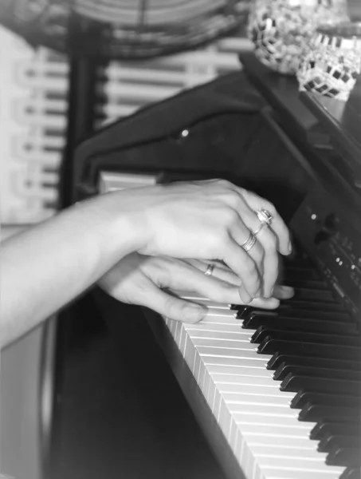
est. length of the black piano key @ (297,309) = 0.09 m
sensor-to-white piano key @ (296,465) distance = 0.73 m
the black piano key @ (297,309) depth value = 0.91 m
